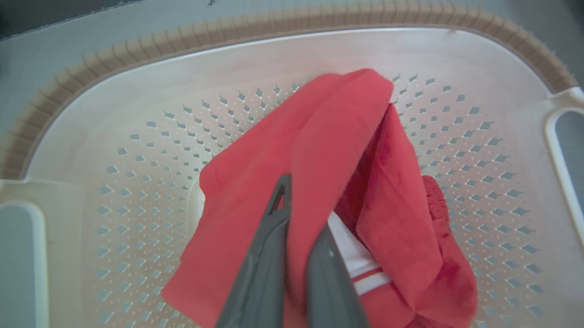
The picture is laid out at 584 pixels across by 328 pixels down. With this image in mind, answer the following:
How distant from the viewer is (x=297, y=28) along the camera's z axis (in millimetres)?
133

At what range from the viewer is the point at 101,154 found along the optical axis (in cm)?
14.2

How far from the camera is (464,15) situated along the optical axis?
0.13m

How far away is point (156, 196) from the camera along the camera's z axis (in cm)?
19.5

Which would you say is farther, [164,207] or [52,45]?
[52,45]

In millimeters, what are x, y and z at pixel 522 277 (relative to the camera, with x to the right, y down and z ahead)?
(160, 73, 145)

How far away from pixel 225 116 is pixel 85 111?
90mm

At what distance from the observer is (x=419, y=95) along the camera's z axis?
18.0cm

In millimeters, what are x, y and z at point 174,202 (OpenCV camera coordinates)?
(-117, 29, 217)

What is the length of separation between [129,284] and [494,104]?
29.2 centimetres

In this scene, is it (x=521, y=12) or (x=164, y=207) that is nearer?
(x=164, y=207)

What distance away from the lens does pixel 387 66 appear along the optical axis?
6.51 inches

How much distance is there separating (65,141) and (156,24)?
26.3 centimetres

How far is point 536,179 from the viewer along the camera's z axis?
0.14 meters

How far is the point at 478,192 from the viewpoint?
0.580 feet

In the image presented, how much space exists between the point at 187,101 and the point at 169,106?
0.50 inches
